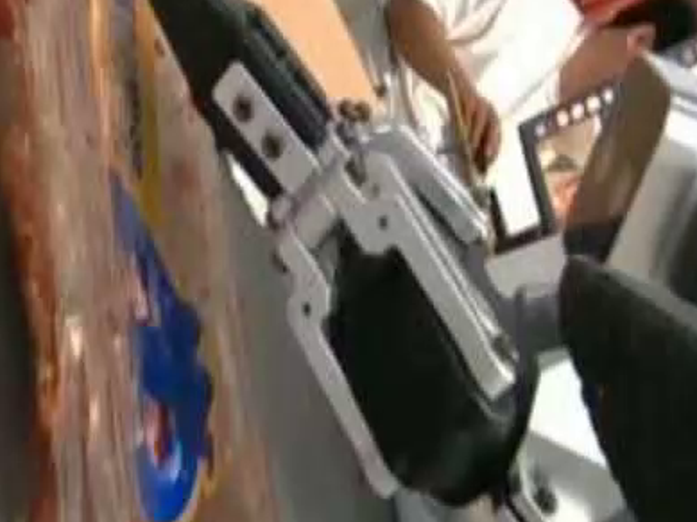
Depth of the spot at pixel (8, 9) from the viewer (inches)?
7.9

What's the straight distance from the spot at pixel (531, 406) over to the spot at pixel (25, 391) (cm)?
11.8

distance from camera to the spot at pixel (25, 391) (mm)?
205

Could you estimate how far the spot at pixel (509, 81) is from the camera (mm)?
2187

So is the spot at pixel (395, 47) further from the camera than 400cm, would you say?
No

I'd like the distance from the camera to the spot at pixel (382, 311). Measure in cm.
19.8

